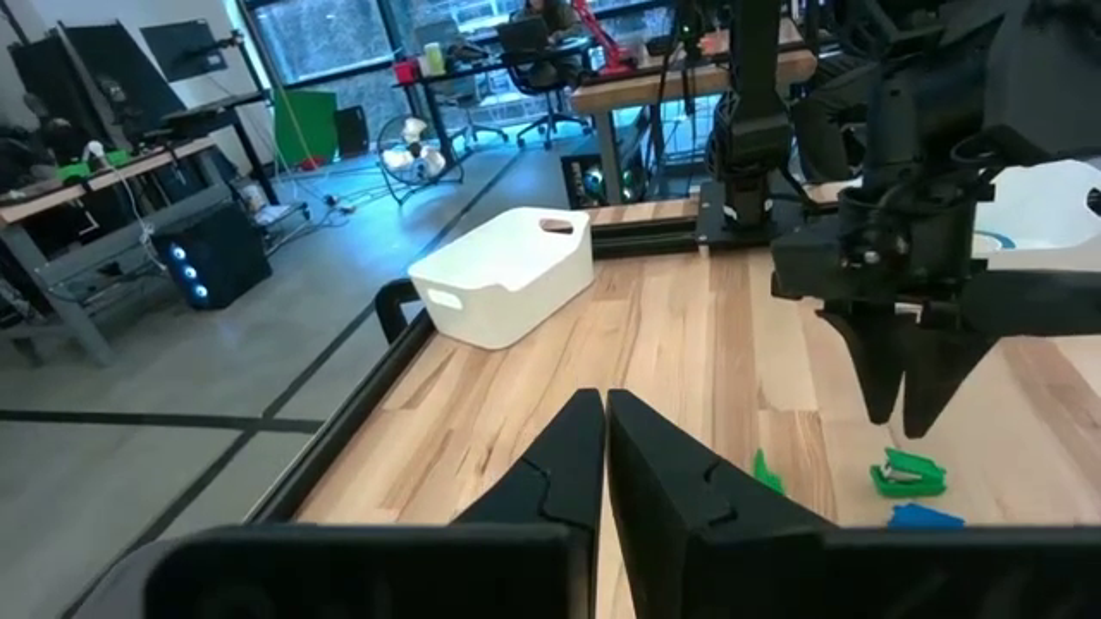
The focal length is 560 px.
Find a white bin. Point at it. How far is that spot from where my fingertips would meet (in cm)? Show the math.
Where the fingertips would meet: at (606, 412), depth ≈ 11.0 cm
White bin: at (494, 282), depth ≈ 56.1 cm
Forward = object depth - fingertip depth = 56.1 - 11.0 = 45.1 cm
Right of the fingertips ≈ -7.0 cm
Down from the fingertips ≈ -5.1 cm
Straight-line distance = sqrt(forward^2 + right^2 + down^2) = sqrt(45.1^2 + (-7.0)^2 + (-5.1)^2) = 45.9 cm
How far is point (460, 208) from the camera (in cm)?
383.9
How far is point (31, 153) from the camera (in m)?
3.07
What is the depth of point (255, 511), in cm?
43.7
